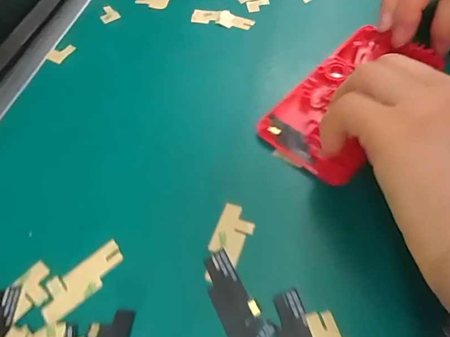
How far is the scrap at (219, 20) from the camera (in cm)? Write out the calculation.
Edges: (191, 14), (254, 23)
Real size ≈ 4.9 cm
Size in the image = √((254 − 191)² + (23 − 14)²) = 64 px
Focal length ≈ 380 px
Depth = focal length × real size ÷ size in the image = 380 × 4.9 ÷ 64 = 29.1 cm
